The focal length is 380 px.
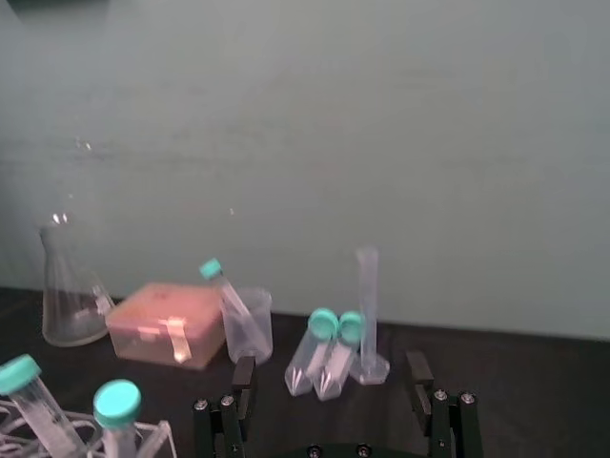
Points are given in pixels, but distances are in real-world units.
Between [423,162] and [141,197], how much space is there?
59.7 centimetres

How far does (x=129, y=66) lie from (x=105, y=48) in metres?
0.06

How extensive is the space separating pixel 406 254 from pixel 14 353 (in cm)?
61.4

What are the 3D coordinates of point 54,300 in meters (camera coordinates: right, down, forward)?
(-0.307, 0.079, 0.450)

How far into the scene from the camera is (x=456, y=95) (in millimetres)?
602

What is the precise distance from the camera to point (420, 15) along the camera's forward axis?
1.890 ft

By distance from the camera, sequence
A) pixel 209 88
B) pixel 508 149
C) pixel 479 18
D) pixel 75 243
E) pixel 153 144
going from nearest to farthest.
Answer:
1. pixel 75 243
2. pixel 479 18
3. pixel 508 149
4. pixel 209 88
5. pixel 153 144

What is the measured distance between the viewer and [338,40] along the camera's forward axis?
617 mm

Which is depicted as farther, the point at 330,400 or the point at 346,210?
the point at 346,210

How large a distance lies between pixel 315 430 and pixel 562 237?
55.5 centimetres

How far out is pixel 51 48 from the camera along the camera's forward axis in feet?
2.48

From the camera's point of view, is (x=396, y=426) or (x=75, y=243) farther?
(x=75, y=243)

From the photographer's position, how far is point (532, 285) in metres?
0.68

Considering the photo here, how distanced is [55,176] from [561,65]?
1.02 m

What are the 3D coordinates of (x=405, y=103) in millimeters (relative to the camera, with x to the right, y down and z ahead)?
(162, -220, 626)

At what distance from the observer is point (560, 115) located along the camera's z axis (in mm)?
576

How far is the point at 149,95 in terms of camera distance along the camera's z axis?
73.8 cm

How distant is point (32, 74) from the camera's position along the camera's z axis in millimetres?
789

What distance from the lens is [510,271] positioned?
679 millimetres

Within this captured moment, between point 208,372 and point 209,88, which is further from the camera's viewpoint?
point 209,88

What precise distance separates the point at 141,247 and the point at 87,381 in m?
0.52

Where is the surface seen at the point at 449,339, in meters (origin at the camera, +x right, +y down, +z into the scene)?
(0.166, 0.123, 0.441)

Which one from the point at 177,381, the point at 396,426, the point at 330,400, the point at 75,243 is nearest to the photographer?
the point at 396,426
